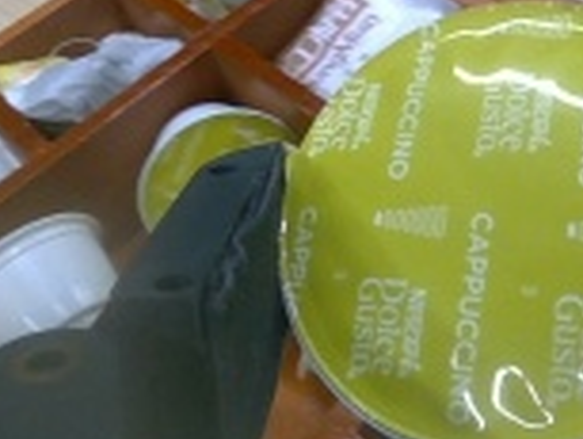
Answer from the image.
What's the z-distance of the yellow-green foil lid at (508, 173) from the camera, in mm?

83 millimeters

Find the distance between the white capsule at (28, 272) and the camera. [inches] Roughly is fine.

10 inches

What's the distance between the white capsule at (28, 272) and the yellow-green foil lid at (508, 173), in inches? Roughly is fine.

7 inches

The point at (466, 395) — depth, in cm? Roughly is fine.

8 centimeters

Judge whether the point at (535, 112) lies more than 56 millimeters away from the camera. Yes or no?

yes

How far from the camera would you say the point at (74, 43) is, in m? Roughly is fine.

0.31 meters

